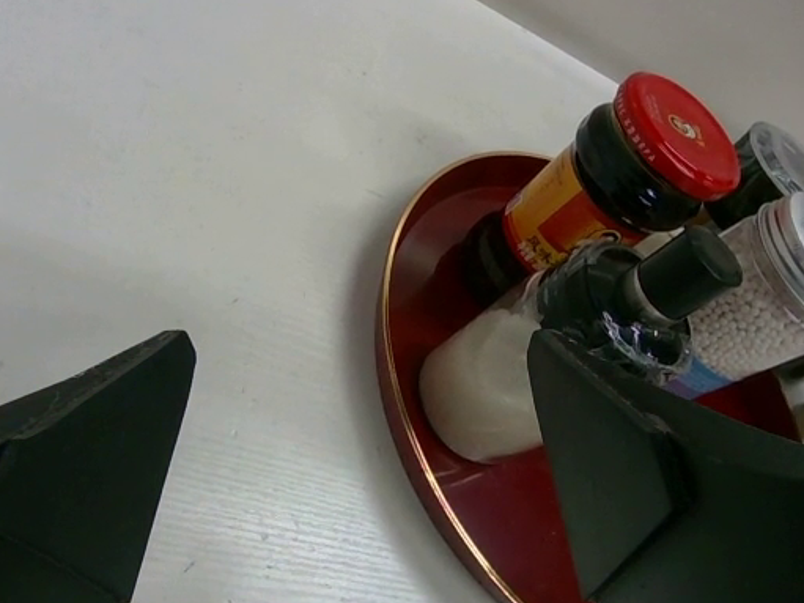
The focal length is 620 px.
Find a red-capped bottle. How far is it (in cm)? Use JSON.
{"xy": [664, 133], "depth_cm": 24.9}
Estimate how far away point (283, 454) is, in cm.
25.3
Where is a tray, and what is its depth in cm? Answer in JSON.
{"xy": [411, 347], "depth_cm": 30.7}
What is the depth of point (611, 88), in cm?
57.1
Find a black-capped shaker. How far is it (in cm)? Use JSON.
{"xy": [680, 276], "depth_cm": 20.0}
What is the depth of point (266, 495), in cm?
24.2
